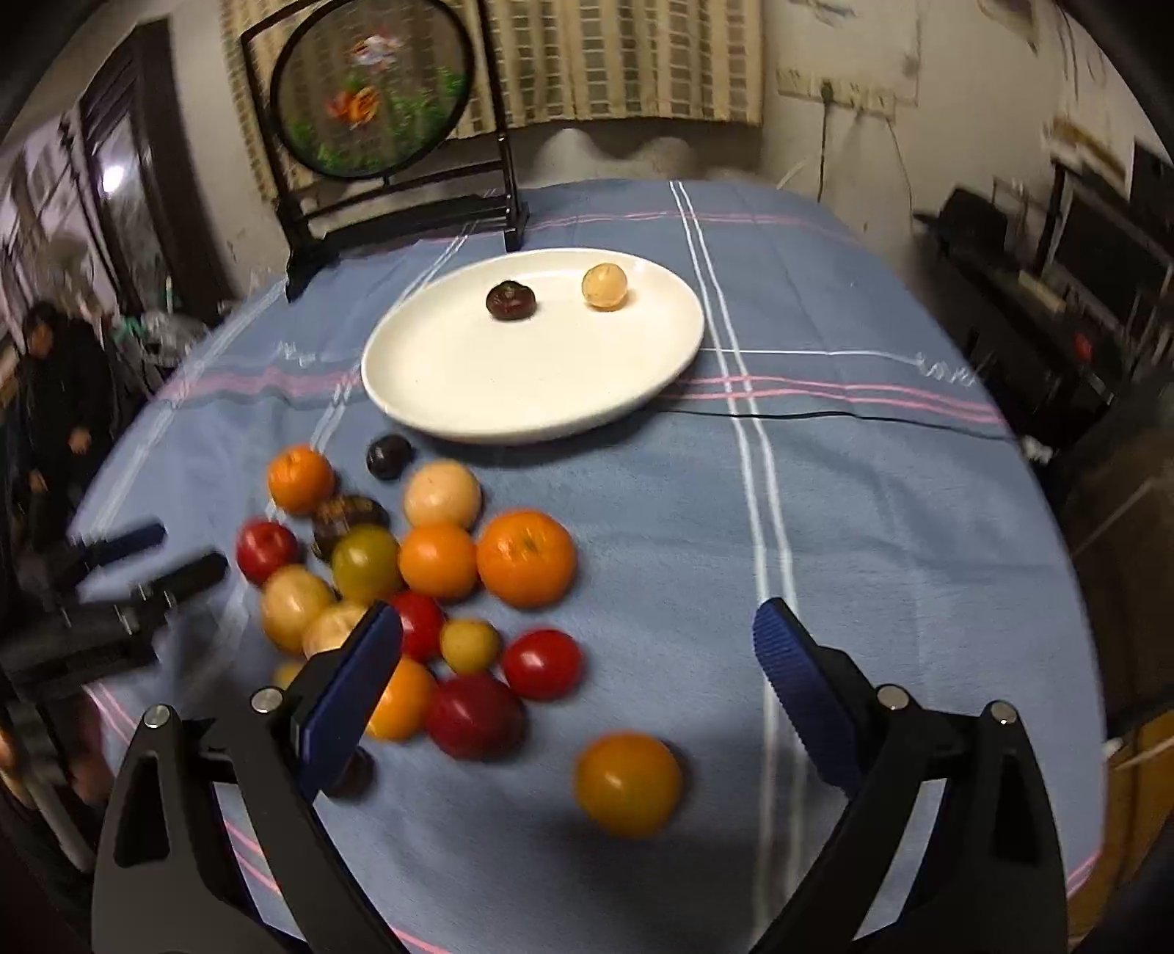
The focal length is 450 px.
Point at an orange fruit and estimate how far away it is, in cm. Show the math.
Pixel: (527, 561)
Opposite edges: (477, 559), (576, 559)
Size in the image = 576 - 477 = 99 px
Actual size ~ 4.5 cm
Depth = focal length * actual size / size in the image = 450 * 4.5 / 99 = 20.5 cm
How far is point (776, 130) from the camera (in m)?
0.814
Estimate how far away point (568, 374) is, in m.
0.313
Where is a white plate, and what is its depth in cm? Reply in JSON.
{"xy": [454, 372], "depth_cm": 33.0}
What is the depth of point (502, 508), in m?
0.248
